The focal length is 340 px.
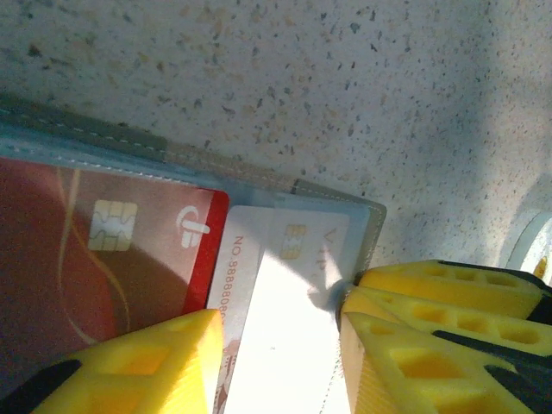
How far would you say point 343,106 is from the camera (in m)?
0.118

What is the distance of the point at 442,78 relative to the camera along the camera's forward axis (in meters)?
0.151

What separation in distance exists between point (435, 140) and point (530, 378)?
0.110 metres

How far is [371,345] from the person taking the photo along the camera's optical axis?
0.231 feet

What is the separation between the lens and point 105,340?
0.249ft

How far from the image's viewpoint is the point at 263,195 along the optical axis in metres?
0.096

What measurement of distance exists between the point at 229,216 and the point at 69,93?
0.045m

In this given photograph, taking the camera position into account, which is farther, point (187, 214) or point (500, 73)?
point (500, 73)

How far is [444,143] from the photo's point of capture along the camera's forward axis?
6.56 inches

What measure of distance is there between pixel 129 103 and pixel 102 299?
45 millimetres

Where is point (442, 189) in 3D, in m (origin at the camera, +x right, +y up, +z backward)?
(0.088, 0.009, -0.177)

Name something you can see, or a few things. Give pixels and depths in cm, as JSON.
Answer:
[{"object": "red chip card", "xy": [112, 250], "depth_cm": 7.2}]

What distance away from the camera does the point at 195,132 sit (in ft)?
0.289

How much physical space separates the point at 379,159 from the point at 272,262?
0.066 metres

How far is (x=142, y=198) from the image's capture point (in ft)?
0.244

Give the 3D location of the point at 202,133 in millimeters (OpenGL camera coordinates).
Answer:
(-20, 19, -89)

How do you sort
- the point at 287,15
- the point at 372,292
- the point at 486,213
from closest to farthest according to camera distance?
the point at 287,15, the point at 372,292, the point at 486,213

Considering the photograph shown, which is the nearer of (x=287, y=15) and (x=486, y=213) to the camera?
(x=287, y=15)
